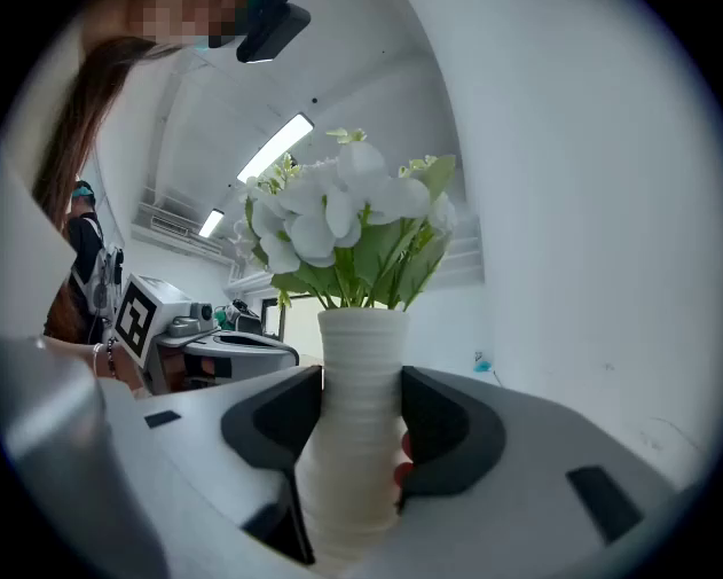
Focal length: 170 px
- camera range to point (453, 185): 1.7m
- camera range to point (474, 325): 1.4m
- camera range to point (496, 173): 0.5m
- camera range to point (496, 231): 0.8m
